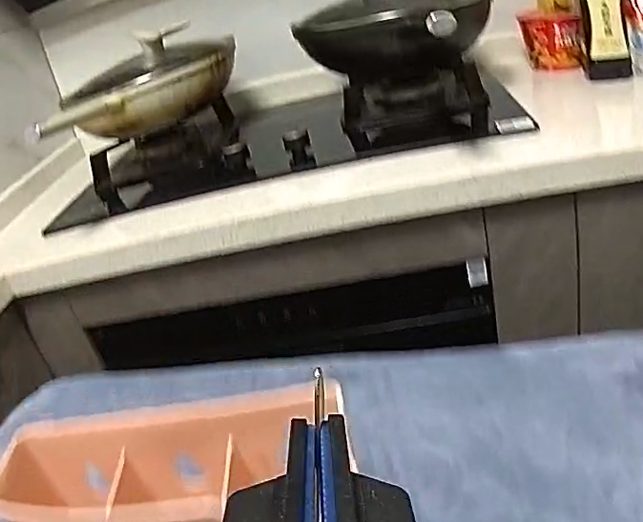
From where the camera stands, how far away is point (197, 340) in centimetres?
84.3

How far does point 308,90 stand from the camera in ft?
3.923

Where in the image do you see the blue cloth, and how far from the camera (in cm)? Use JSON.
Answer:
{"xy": [551, 461], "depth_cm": 37.0}

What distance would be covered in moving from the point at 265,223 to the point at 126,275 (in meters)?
0.219

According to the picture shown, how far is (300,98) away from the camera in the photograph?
3.933ft

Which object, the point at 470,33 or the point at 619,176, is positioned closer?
the point at 619,176

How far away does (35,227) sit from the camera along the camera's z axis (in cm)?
93.7

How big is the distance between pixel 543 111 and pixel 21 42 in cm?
106.2

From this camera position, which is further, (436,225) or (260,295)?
(260,295)

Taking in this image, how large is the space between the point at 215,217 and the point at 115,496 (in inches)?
19.54

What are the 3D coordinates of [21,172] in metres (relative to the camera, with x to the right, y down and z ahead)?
(-0.608, -0.186, 1.086)

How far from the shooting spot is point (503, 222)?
0.713 metres

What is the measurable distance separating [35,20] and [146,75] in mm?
509

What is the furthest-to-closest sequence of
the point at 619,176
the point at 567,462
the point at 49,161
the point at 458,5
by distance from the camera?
the point at 49,161 > the point at 458,5 > the point at 619,176 > the point at 567,462

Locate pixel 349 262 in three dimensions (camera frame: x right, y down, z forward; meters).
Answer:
(0.036, 0.002, 0.753)

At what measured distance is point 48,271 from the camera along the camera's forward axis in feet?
2.566

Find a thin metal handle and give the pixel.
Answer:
(316, 390)

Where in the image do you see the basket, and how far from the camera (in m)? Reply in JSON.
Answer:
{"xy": [142, 480], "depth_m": 0.306}

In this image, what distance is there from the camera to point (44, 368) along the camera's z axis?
869 mm

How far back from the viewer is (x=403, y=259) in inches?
29.43
